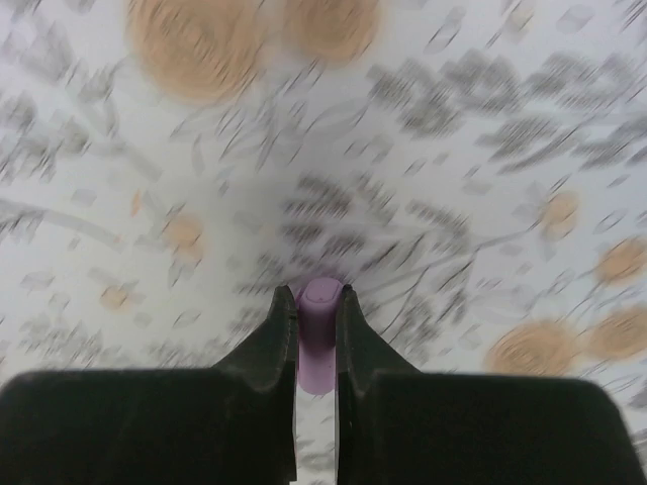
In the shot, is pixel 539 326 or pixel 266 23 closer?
pixel 266 23

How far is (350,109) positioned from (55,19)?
0.301 feet

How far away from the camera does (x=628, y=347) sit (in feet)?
0.576

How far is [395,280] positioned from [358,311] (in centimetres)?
4.6

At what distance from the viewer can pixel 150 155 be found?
0.440 feet

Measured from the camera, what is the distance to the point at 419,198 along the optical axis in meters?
0.143

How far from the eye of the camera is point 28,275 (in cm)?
15.4

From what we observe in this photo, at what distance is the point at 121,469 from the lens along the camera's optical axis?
30mm

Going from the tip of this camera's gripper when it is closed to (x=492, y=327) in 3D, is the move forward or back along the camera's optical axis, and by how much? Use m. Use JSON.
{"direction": "forward", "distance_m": 0.020}

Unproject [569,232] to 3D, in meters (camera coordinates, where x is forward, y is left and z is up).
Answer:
(0.150, -0.094, 0.005)

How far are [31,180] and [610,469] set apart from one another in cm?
16.9

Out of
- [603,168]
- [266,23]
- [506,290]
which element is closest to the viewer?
[266,23]

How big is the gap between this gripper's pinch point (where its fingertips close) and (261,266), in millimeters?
26

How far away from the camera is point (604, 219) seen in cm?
14.8

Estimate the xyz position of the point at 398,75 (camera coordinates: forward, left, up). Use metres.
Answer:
(0.124, -0.024, 0.054)

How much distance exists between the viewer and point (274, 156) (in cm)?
13.5

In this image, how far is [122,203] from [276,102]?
2.61 inches

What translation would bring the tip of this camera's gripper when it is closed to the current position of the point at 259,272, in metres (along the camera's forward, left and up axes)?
(0.006, 0.024, 0.009)

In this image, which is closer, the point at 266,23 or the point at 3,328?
the point at 266,23

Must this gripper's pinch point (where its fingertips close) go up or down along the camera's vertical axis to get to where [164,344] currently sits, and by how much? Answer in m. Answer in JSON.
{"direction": "down", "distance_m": 0.023}

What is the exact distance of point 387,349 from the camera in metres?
0.089

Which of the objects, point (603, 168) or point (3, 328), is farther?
point (3, 328)

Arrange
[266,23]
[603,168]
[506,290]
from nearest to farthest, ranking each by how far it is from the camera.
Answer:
[266,23] < [603,168] < [506,290]

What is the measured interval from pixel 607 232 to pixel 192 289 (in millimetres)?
162

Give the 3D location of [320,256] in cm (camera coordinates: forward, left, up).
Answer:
(15.2, 0.1, -0.4)

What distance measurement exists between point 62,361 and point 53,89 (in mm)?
116

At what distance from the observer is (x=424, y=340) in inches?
6.76
